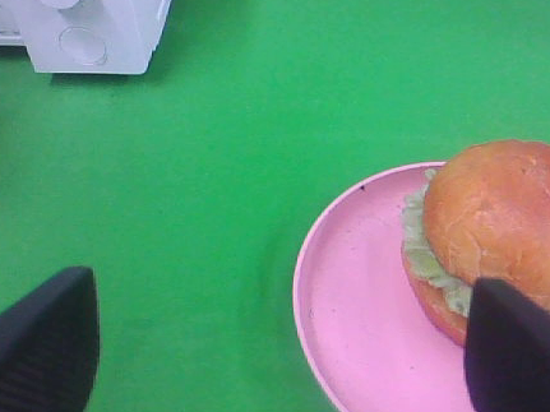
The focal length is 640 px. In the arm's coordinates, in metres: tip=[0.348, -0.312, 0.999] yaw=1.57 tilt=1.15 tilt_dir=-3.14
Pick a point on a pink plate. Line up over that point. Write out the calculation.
Pink plate: pixel (364, 341)
Spot straight below the gripper: below the picture
Gap right in the picture ≈ 0.047 m
Gap up in the picture ≈ 0.118 m
Picture right, in the arm's axes = (cos(yaw), sin(yaw)) = (cos(1.57), sin(1.57)) = (0.001, 1.000)
Picture up, in the arm's axes = (-sin(yaw), cos(yaw)) = (-1.000, 0.001)
Move = gap right × picture right + gap up × picture up = 0.047 × (0.001, 1.000) + 0.118 × (-1.000, 0.001) = (-0.118, 0.047) m
New position = tip + move = (0.348, -0.312) + (-0.118, 0.047) = (0.230, -0.265) m
Length of the move = √((-0.118)² + 0.047²) = 0.127 m
Lined up already (within 0.02 m)? 0.127 ≥ 0.02, so no
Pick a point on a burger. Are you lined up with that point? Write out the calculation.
Burger: pixel (513, 230)
Spot straight below the gripper: below the picture
Gap right in the picture ≈ 0.103 m
Gap up in the picture ≈ 0.114 m
Picture right, in the arm's axes = (cos(yaw), sin(yaw)) = (cos(1.57), sin(1.57)) = (0.001, 1.000)
Picture up, in the arm's axes = (-sin(yaw), cos(yaw)) = (-1.000, 0.001)
Move = gap right × picture right + gap up × picture up = 0.103 × (0.001, 1.000) + 0.114 × (-1.000, 0.001) = (-0.114, 0.103) m
New position = tip + move = (0.348, -0.312) + (-0.114, 0.103) = (0.234, -0.209) m
Length of the move = √((-0.114)² + 0.103²) = 0.154 m
Lined up (within 0.02 m)? 0.154 ≥ 0.02, so no
